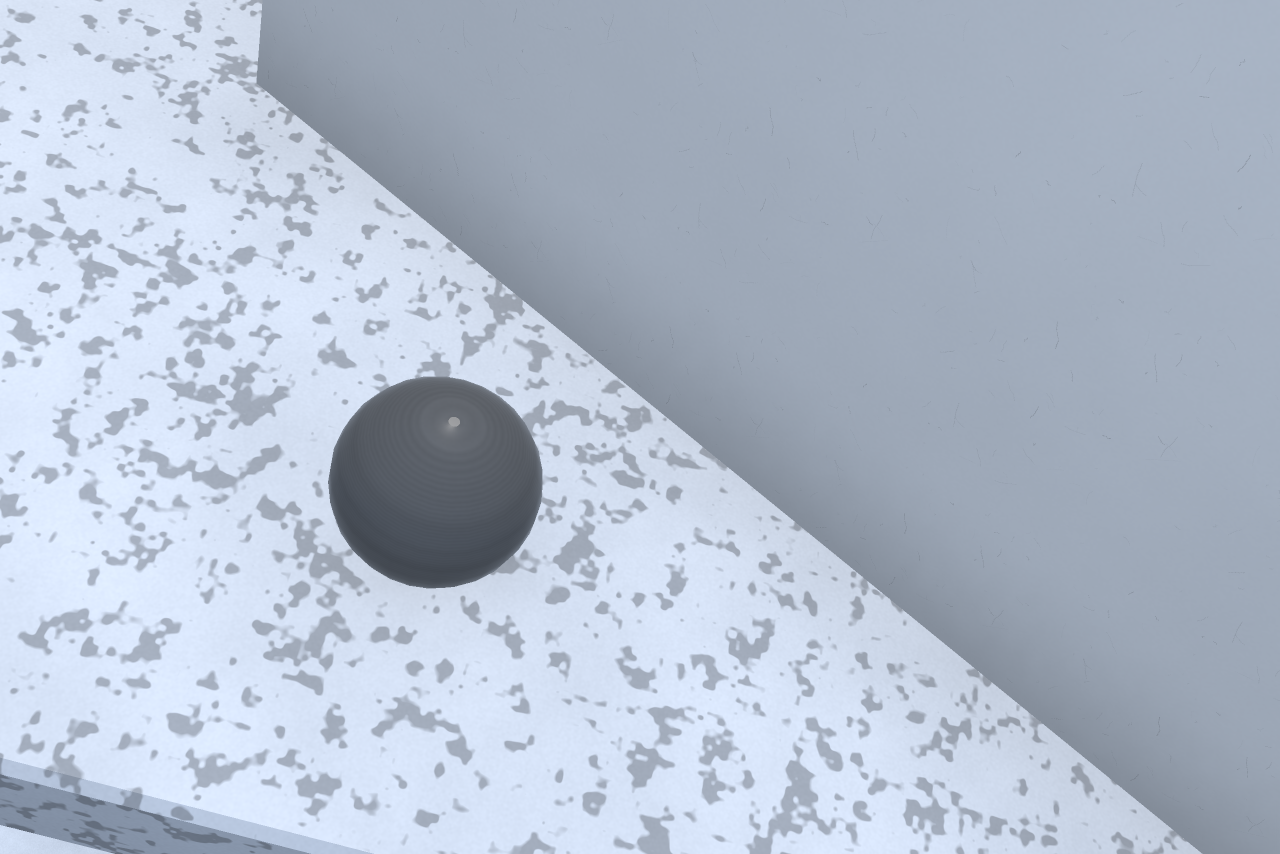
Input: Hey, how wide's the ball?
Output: Around 3.8cm, I'd say.
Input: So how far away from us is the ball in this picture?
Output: Estimated at 24.7cm.
